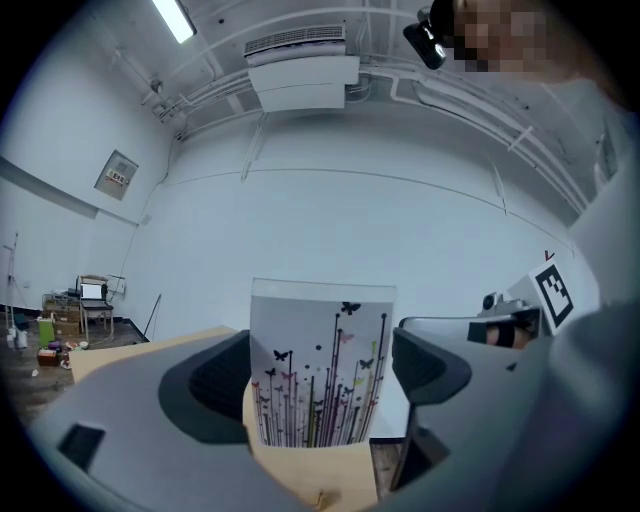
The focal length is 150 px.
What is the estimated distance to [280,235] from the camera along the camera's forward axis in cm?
109.0

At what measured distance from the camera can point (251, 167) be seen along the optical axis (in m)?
1.270

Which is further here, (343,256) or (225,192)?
(225,192)

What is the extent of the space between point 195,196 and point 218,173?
0.361m

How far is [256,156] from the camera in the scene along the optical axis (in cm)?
133.6

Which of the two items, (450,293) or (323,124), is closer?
(450,293)

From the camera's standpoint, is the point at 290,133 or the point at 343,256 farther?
the point at 290,133

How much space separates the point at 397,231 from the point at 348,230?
0.351 m

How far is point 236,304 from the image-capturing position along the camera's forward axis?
3.378 feet

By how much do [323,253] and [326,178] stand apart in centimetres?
62.1

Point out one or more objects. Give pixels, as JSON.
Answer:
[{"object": "butterfly card", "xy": [318, 371]}]

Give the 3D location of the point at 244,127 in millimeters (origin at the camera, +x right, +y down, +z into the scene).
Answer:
(-969, -1640, 1452)

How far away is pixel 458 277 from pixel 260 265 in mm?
1465

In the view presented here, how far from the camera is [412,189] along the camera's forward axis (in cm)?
103.8

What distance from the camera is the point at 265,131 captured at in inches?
55.94

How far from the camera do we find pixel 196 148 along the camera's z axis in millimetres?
1536

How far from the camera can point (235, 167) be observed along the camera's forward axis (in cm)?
130.5

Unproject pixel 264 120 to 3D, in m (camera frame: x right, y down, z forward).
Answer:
(-0.634, -1.533, 1.302)
